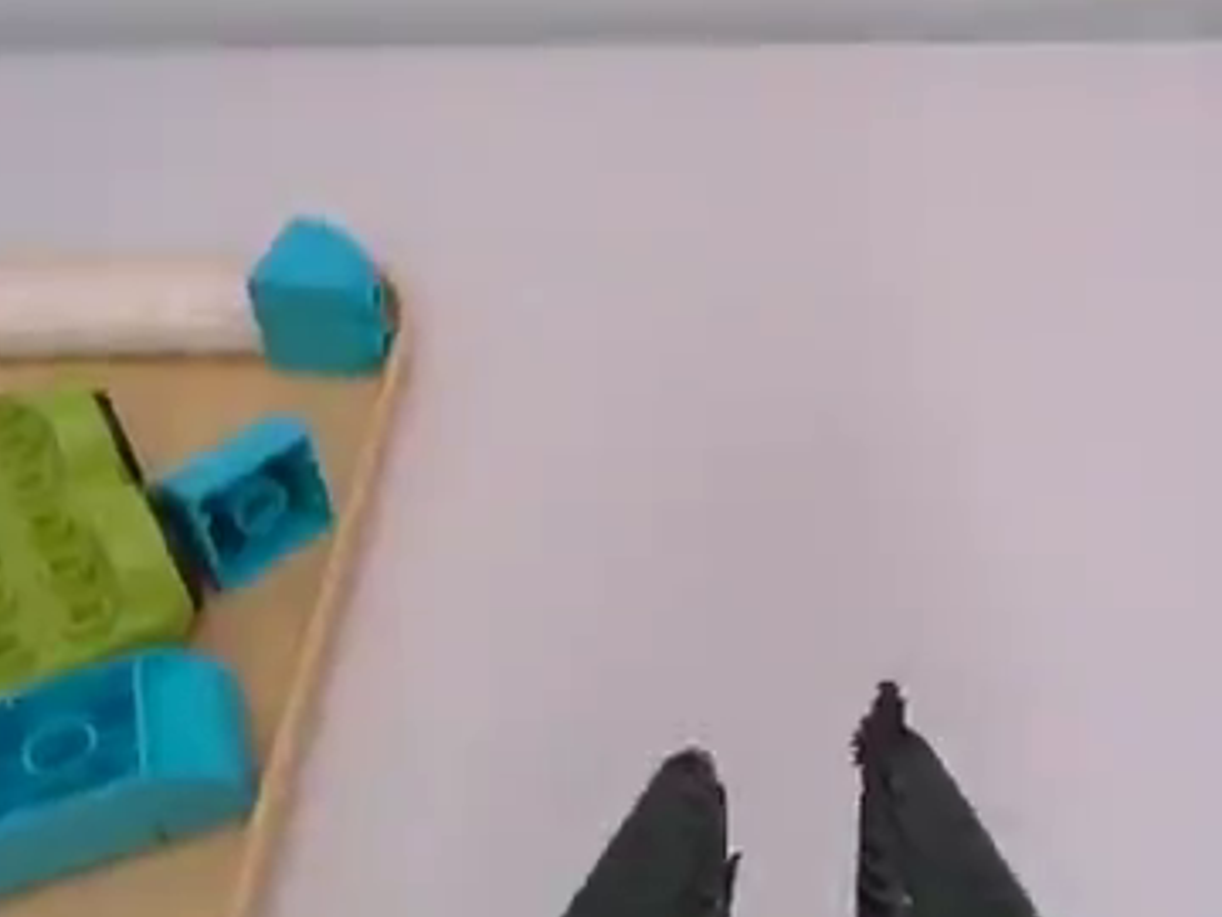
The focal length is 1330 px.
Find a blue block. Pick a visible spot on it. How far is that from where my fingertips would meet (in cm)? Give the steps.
Where the fingertips would meet: pixel (796, 810), depth: about 9.5 cm
Blue block: pixel (93, 765), depth: about 25.3 cm
Ahead = object depth - fingertip depth = 25.3 - 9.5 = 15.8 cm
Right of the fingertips: about -13.4 cm
Down from the fingertips: about 5.0 cm
Total distance = sqrt(ahead^2 + right^2 + down^2) = sqrt(15.8^2 + (-13.4)^2 + 5.0^2) = 21.3 cm
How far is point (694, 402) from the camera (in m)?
0.370
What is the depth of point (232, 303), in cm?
37.5
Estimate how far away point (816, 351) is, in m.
0.389
